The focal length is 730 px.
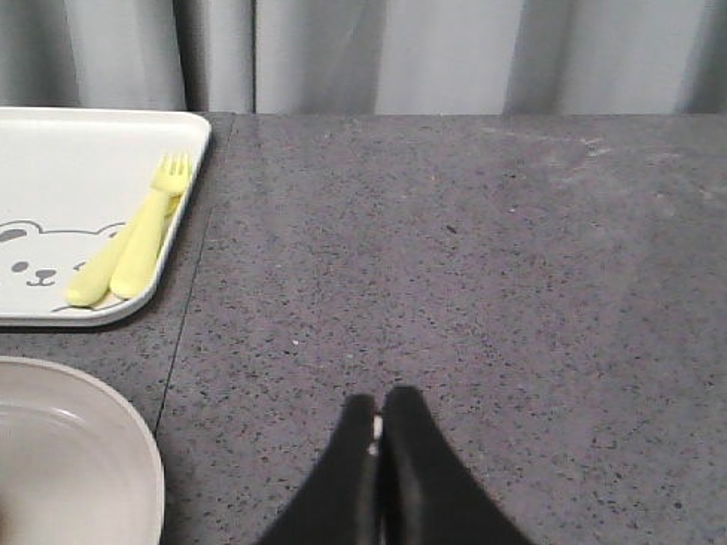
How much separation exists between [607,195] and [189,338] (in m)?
0.328

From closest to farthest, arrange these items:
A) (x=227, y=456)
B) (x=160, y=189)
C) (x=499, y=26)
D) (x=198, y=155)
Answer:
(x=227, y=456)
(x=160, y=189)
(x=198, y=155)
(x=499, y=26)

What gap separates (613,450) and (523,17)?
0.403 metres

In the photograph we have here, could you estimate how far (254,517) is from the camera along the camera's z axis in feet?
1.062

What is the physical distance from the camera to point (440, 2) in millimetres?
618

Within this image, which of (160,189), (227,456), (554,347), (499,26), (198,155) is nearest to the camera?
(227,456)

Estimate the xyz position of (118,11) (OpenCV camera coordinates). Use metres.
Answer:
(-0.199, -0.213, 0.598)

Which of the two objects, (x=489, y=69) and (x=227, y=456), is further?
(x=489, y=69)

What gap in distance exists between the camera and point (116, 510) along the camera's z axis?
0.318 meters

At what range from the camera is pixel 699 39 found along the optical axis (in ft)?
2.127

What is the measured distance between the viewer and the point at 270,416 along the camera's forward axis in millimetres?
369

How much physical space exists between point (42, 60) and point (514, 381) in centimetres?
51.4

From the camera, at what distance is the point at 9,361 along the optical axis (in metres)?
0.356

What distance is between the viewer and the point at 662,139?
632 millimetres

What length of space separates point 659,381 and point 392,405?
12.93 inches

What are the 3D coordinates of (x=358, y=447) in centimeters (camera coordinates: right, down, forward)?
(-0.1, 2.2, 9.4)

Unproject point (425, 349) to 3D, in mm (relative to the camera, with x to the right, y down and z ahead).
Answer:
(35, 43, 410)

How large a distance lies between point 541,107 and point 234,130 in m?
0.289

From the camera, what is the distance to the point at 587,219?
524 millimetres

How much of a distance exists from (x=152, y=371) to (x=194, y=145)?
0.813 feet

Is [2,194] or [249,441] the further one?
[2,194]

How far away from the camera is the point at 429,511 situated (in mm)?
79

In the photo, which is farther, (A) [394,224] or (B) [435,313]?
(A) [394,224]
